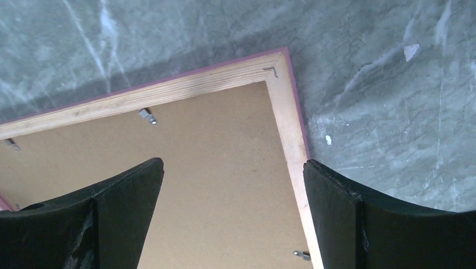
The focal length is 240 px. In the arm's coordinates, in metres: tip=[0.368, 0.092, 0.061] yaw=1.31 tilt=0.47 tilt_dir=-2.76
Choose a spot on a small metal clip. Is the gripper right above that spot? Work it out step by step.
Small metal clip: pixel (144, 112)
Spot straight below the gripper: (254, 127)
Offset right in the picture: about -0.098 m
Offset up in the picture: about 0.003 m
Picture right, in the arm's axes = (cos(yaw), sin(yaw)) = (cos(1.31), sin(1.31)) = (0.258, 0.966)
Picture up, in the arm's axes = (-sin(yaw), cos(yaw)) = (-0.966, 0.258)
Move = offset right * picture right + offset up * picture up = -0.098 * (0.258, 0.966) + 0.003 * (-0.966, 0.258) = (-0.028, -0.094) m
New position = tip + move = (0.368, 0.092) + (-0.028, -0.094) = (0.340, -0.002) m
Distance to move = sqrt((-0.028)^2 + (-0.094)^2) = 0.098 m
Lined up (within 0.02 m)? 0.098 >= 0.02, so no
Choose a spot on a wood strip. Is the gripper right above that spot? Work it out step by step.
Wood strip: pixel (242, 73)
Spot straight below the gripper: (254, 127)
Offset right in the picture: about -0.005 m
Offset up in the picture: about 0.046 m
Picture right, in the arm's axes = (cos(yaw), sin(yaw)) = (cos(1.31), sin(1.31)) = (0.258, 0.966)
Picture up, in the arm's axes = (-sin(yaw), cos(yaw)) = (-0.966, 0.258)
Move = offset right * picture right + offset up * picture up = -0.005 * (0.258, 0.966) + 0.046 * (-0.966, 0.258) = (-0.046, 0.007) m
New position = tip + move = (0.368, 0.092) + (-0.046, 0.007) = (0.322, 0.099) m
Distance to move = sqrt((-0.046)^2 + 0.007^2) = 0.047 m
Lined up (within 0.02 m)? 0.047 >= 0.02, so no
